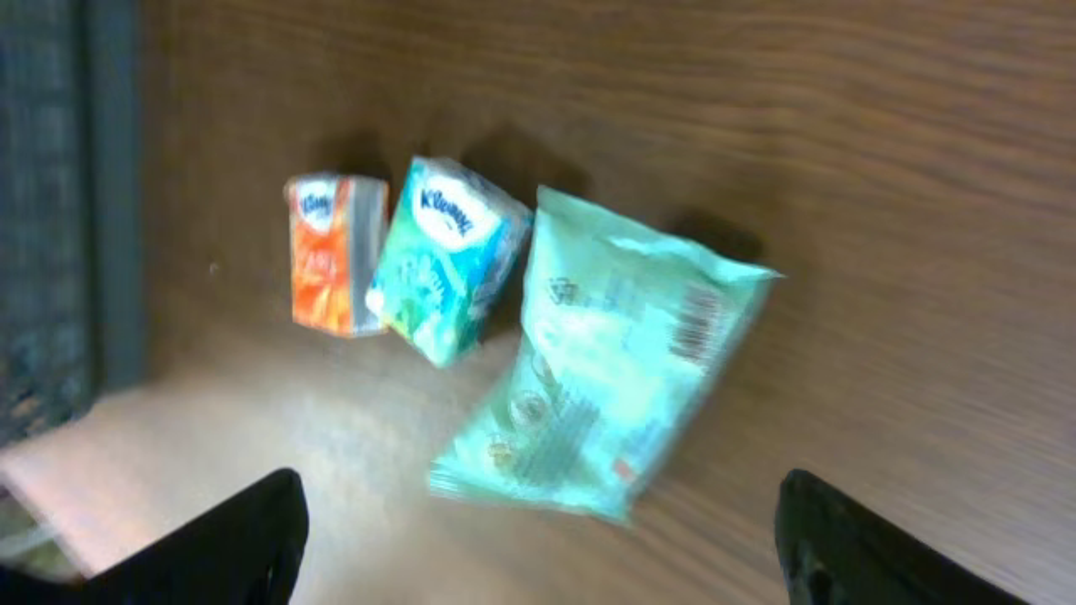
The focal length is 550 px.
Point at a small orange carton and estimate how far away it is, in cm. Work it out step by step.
Position in the image: (338, 204)
Endpoints: (336, 175), (336, 335)
Apparent span = 335 - 175 = 160 px
Real span: about 7.7 cm
Distance from the camera = focal length * real span / apparent span = 550 * 7.7 / 160 = 26.5 cm
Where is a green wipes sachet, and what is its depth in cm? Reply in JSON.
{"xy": [641, 305], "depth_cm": 17.1}
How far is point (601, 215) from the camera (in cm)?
17.5
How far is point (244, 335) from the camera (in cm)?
35.6
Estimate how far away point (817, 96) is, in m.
0.173
